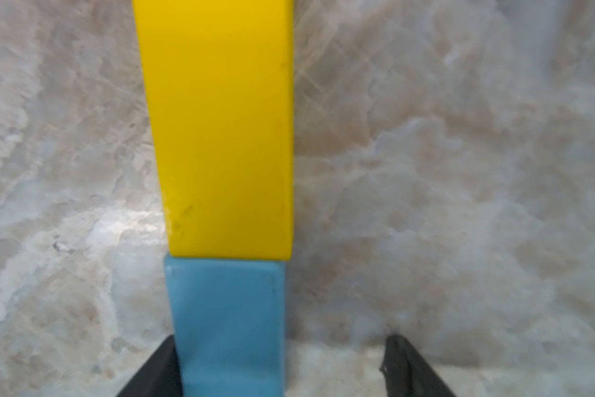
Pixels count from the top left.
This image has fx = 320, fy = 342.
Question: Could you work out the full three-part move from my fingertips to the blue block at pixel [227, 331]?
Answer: left 1.7 centimeters, up 1.8 centimeters and back 0.7 centimeters

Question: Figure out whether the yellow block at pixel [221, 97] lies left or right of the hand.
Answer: left

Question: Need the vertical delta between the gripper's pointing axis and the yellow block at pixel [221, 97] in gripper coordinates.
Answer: up 7.2 centimeters

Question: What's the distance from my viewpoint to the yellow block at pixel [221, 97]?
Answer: 6.2 centimeters

